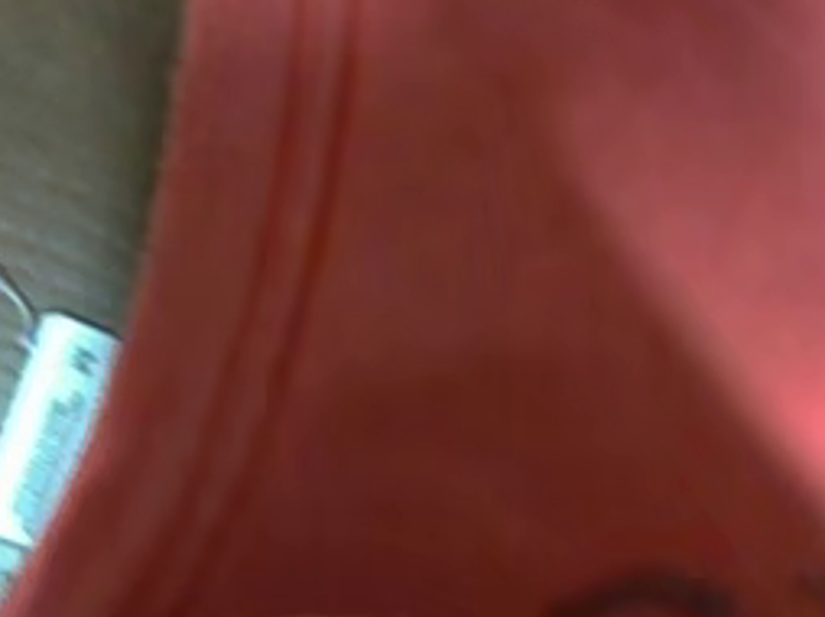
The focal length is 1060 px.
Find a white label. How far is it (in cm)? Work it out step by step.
Location: (53, 407)
Edge pixels: (6, 537), (83, 326)
Apparent span = sqrt((83 - 6)^2 + (537 - 326)^2) = 225 px
Real span ≈ 3.2 cm
Distance from the camera = focal length * real span / apparent span = 1060 * 3.2 / 225 = 15.1 cm
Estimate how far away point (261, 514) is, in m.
0.15
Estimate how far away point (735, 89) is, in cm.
14.1
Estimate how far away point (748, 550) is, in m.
0.16
